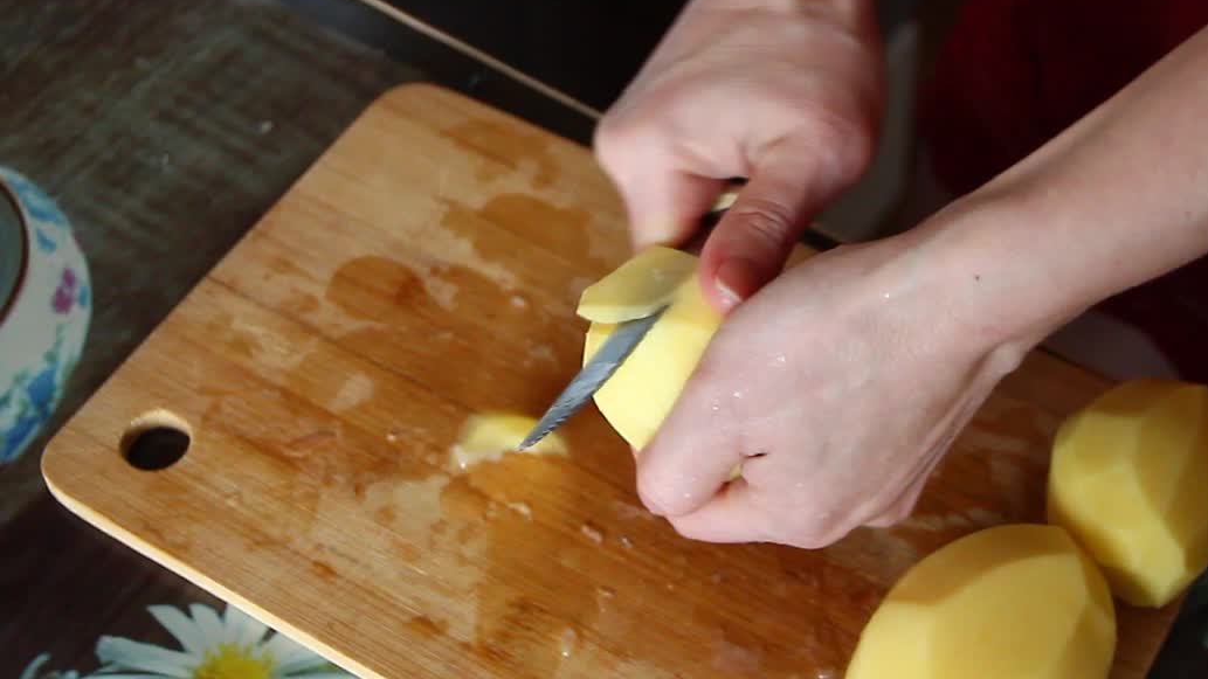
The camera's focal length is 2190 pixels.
How far is the knife at (x=615, y=345) from me, looking through this camera? 61.4 cm or so.
Which is closer: the spot at pixel (x=588, y=42), the spot at pixel (x=794, y=423)? The spot at pixel (x=794, y=423).
The spot at pixel (x=305, y=230) or the peeled potato at (x=994, y=611): which one is farther away from the camera? The spot at pixel (x=305, y=230).
Where along the depth axis is the spot at pixel (x=938, y=525), counting from the camera? The depth is 64.9 cm.
